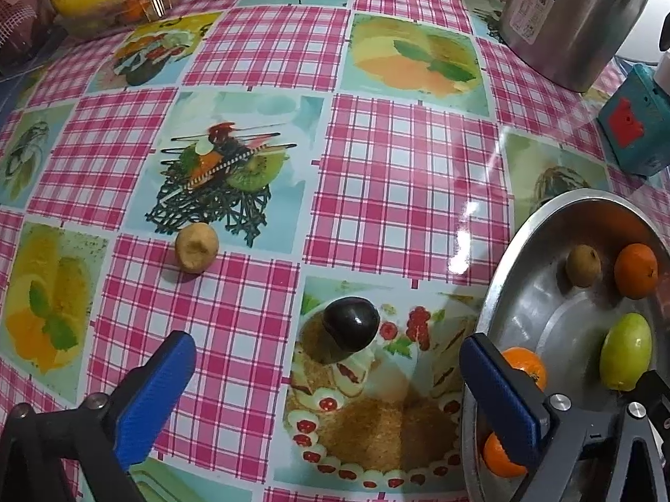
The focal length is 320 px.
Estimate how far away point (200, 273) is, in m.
0.167
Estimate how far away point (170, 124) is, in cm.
20.2
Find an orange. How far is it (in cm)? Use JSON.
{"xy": [519, 358], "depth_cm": 12.7}
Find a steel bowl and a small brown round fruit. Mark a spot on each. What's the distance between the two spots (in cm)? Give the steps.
Steel bowl: pixel (533, 309), depth ~ 15.7 cm
Small brown round fruit: pixel (196, 241), depth ~ 15.0 cm
Offset across the image ~ 19.2 cm
Depth offset = 15.7 - 15.0 = 0.7 cm
Distance = sqrt(offset across the image**2 + depth offset**2) = sqrt(19.2**2 + 0.7**2) = 19.2 cm
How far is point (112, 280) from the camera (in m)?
0.165
